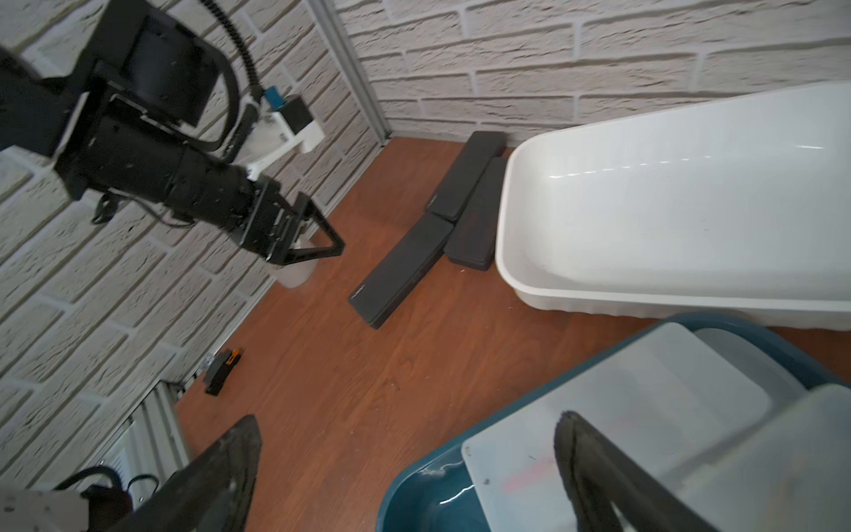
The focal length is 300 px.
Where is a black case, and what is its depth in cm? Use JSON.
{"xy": [379, 294], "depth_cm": 45.6}
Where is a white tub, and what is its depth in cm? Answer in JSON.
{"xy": [663, 213], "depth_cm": 36.2}
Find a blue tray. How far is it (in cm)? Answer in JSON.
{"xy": [430, 501], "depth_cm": 30.0}
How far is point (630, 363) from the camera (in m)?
0.225
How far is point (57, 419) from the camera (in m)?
0.500
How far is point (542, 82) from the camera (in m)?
0.460
